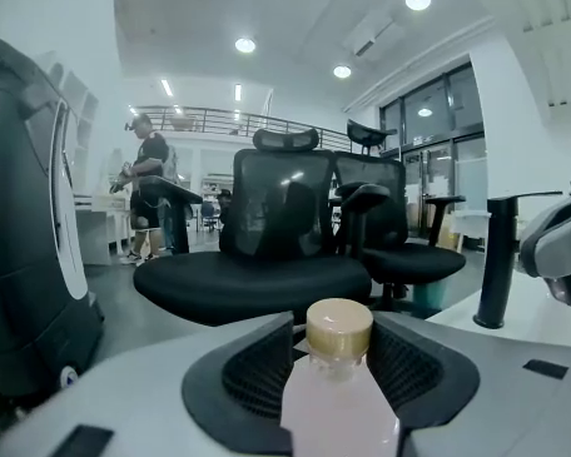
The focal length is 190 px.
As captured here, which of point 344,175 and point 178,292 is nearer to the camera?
point 178,292

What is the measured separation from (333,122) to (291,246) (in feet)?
23.379

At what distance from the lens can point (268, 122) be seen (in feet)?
19.941

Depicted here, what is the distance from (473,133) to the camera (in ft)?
8.442

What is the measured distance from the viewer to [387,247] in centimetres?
95.7

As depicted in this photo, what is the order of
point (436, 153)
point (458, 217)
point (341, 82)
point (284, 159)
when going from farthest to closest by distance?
point (341, 82) > point (436, 153) > point (458, 217) > point (284, 159)

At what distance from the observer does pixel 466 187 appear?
2.994 m

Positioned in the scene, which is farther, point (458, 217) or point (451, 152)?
point (451, 152)

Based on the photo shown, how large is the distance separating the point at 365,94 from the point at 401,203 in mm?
6305

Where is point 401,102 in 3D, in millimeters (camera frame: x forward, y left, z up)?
(4588, -3523, 4149)

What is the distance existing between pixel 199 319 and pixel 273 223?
581mm

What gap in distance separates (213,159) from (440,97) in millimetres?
6826

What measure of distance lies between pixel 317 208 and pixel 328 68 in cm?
658.0

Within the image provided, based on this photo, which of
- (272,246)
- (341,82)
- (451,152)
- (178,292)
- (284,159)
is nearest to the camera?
(178,292)

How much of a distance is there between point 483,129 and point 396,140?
292.0cm

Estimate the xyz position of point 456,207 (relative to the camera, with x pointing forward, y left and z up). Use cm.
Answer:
(327.6, -396.6, 49.9)

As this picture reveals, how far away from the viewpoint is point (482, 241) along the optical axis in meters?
2.384

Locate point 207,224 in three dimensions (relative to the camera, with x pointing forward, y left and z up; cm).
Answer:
(565.9, 233.9, 10.5)

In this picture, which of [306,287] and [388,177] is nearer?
[306,287]

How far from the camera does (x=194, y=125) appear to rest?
5484 mm

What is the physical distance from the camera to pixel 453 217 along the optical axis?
2023 mm

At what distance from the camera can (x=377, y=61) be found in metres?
4.146

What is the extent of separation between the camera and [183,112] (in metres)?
5.399
